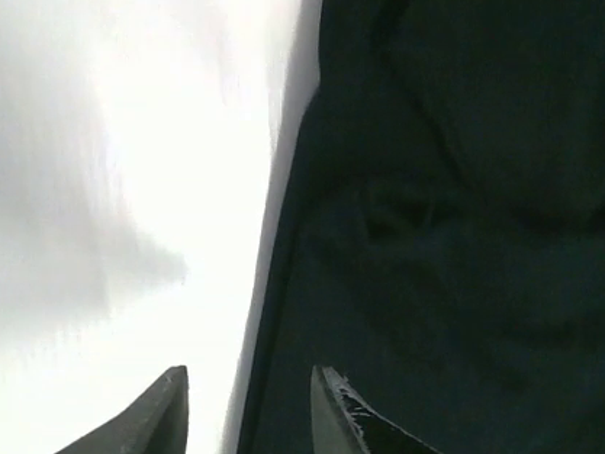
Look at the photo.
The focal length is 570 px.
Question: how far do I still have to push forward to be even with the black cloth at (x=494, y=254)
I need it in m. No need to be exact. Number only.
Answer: 0.07

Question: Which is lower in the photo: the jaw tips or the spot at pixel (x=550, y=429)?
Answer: the spot at pixel (x=550, y=429)

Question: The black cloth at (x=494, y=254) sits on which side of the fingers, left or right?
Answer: right

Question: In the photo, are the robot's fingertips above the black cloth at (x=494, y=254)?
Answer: no

